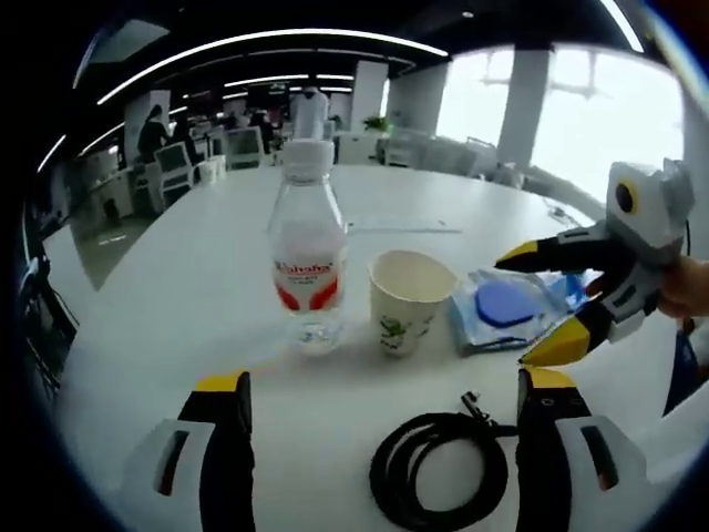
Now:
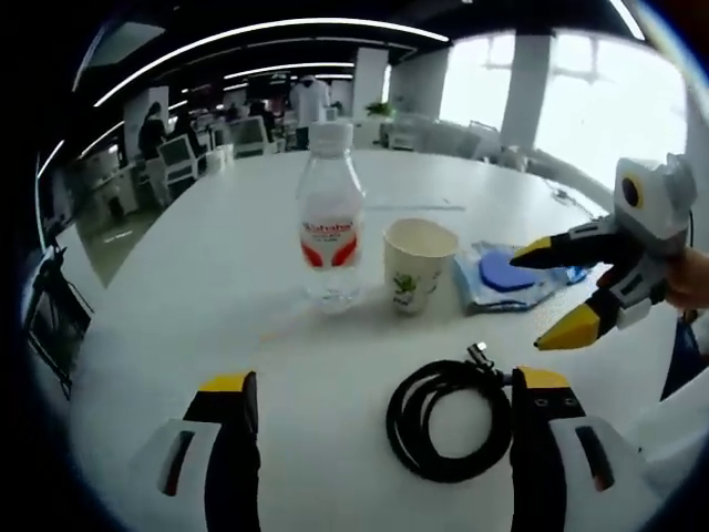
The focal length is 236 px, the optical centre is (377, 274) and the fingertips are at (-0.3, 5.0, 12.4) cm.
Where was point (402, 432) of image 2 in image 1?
[385, 488]
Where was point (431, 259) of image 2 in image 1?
[423, 304]
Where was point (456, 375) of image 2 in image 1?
[449, 427]
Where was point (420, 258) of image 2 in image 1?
[410, 303]
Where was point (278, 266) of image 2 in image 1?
[260, 296]
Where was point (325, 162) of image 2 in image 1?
[299, 189]
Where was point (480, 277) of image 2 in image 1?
[476, 312]
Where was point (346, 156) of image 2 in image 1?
[324, 182]
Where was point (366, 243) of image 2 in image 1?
[349, 282]
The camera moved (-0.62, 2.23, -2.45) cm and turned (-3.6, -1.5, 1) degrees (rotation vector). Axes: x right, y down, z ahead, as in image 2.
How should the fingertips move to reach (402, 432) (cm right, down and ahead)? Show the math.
In image 1: (385, 488)
Lens distortion: too large to triangulate
Estimated depth ~ 14.4 cm
Right of the camera ~ 1.8 cm
Down from the camera ~ 11.6 cm
From the fingertips = (right, down, depth) - fingertips = (1.8, 11.6, 14.4) - (-0.3, 5.0, 12.4) = (2.1, 6.6, 2.0) cm
Between the fingers? no
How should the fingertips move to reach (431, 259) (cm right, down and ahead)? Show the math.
In image 1: (423, 304)
Lens distortion: small
Corrected for the turn = (423, 304) rotated by (3.6, 1.5, -1) degrees = (430, 288)
Shift in y = 288 - 259 = 29 px
Pixels from centre = 288 - 274 = 14 px
Depth = (focal length * move down - pixels from centre * move ahead) / shift = (236 * 2.23 - 14 * (-2.45)) / 29 = (526.28 - (-34.3)) / 29 = 560.58 / 29 = 19.3 cm
Right of the camera = (x - centre x) * depth / focal length = (431 - 377) * 19.3 / 236 = 4.4 cm
Down from the camera = (y - centre y) * depth / focal length = (259 - 274) * 19.3 / 236 = -1.2 cm
From the fingertips = (right, down, depth) - fingertips = (4.4, -1.2, 19.3) - (-0.3, 5.0, 12.4) = (4.7, -6.2, 6.9) cm
Between the fingers? no
